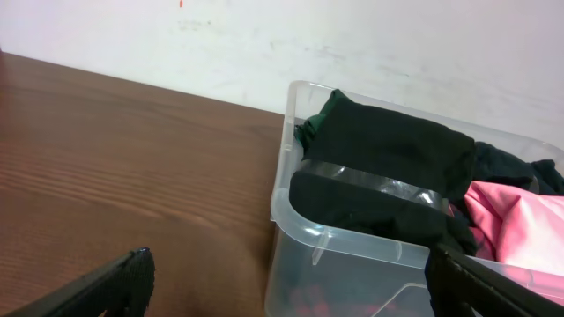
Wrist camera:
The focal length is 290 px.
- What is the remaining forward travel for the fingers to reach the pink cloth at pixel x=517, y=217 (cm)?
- Roughly 11.3 centimeters ahead of the tips.
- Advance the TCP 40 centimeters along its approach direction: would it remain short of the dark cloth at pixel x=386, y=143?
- nope
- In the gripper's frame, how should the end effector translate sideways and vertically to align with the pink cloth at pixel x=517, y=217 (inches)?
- Move 7.4 inches right and 2.7 inches down.
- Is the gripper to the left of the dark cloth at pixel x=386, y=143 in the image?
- yep
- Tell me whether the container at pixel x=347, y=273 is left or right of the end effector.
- Right, no doubt.
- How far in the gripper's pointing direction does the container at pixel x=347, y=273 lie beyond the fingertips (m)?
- Something like 0.061 meters.
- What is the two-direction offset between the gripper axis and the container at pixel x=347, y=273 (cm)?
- Shift 4.1 centimeters right and 7.4 centimeters down.
